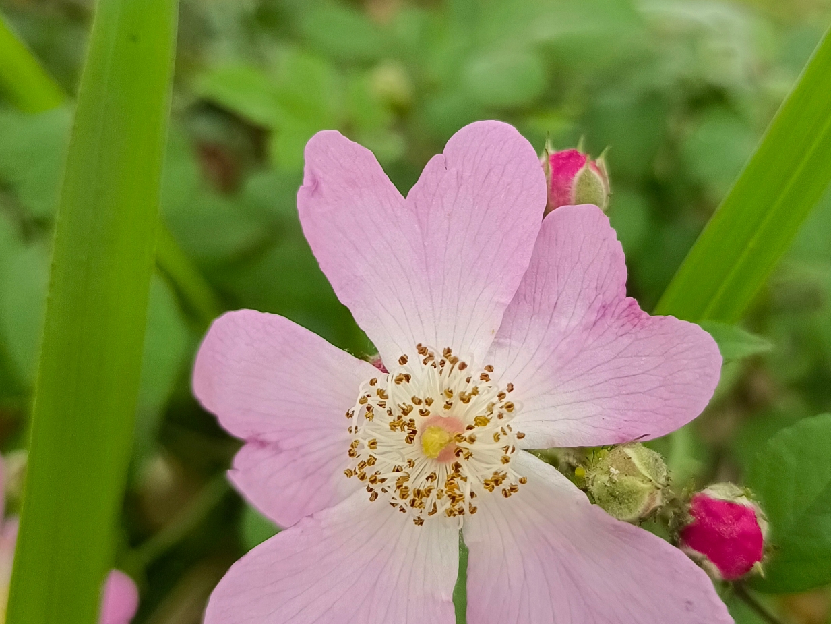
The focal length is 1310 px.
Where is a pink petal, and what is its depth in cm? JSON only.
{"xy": [346, 621], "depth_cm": 8.7}
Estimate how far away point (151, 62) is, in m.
0.092
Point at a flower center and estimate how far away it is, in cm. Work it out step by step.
Position in the image: (435, 436)
Edges: (349, 428), (523, 439)
Span in pixels = sqrt((523 - 349)^2 + (439 - 428)^2) = 174 px
Real span: about 1.2 cm
Depth = focal length * real span / span in pixels = 1310 * 1.2 / 174 = 9.0 cm
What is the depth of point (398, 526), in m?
0.091
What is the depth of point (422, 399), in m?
0.094
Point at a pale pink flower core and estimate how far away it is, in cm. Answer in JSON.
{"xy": [413, 504], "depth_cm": 9.1}
